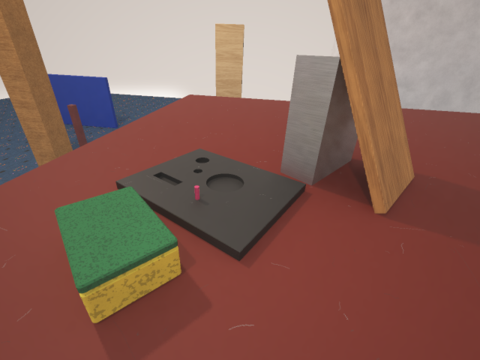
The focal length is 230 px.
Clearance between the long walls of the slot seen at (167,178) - 0.5 inches
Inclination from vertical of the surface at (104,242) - 90 deg
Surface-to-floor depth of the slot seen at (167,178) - 0.2 inches
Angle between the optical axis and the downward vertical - 61 deg
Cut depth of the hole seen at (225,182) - 0.2 inches
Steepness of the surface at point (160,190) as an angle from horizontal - 0 deg
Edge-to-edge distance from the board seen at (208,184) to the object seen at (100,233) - 0.6 inches
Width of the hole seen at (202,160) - 0.7 inches
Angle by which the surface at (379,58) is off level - 62 deg
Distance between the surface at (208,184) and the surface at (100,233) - 5.1 inches
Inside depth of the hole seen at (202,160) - 0.2 inches
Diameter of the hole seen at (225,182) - 1.7 inches
